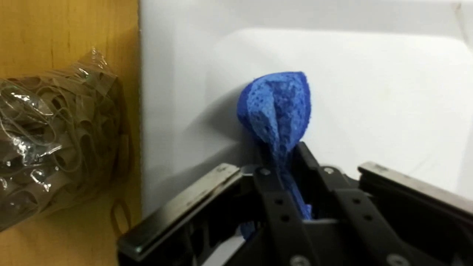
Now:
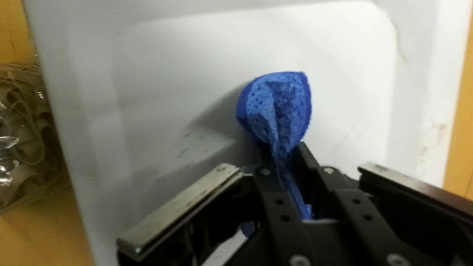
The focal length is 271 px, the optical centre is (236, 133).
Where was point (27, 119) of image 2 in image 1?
[68, 126]
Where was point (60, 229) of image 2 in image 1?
[71, 242]
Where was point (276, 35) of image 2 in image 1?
[334, 61]
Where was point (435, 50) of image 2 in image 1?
out of view
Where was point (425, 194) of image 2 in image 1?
on the gripper
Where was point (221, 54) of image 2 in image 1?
hidden
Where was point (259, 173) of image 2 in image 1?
on the gripper
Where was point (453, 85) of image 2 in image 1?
out of view
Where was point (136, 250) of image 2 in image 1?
on the gripper
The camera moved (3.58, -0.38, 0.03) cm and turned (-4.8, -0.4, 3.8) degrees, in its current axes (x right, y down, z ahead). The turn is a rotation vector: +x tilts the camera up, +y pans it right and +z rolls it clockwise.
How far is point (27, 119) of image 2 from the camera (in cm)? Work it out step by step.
In image 1: (68, 126)
Lens distortion: small
With the camera's turn undone = (68, 126) rotated by (4.8, 0.4, -3.8) degrees = (69, 114)
Disparity in x = 69 - 27 = 42 px
Pixels from centre = 69 - 236 = -167 px
Depth = (focal length * move right - pixels from centre * move ahead) / disparity = (271 * 3.58 - (-167) * 0.03) / 42 = (970.18 - (-5.01)) / 42 = 975.19 / 42 = 23.2 cm
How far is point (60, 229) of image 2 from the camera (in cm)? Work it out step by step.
In image 1: (71, 242)
Lens distortion: small
With the camera's turn undone = (71, 242) rotated by (4.8, 0.4, -3.8) degrees = (85, 226)
Disparity in x = 85 - 60 = 25 px
Pixels from centre = 85 - 236 = -151 px
Depth = (focal length * move right - pixels from centre * move ahead) / disparity = (271 * 3.58 - (-151) * 0.03) / 25 = (970.18 - (-4.53)) / 25 = 974.71 / 25 = 39.0 cm
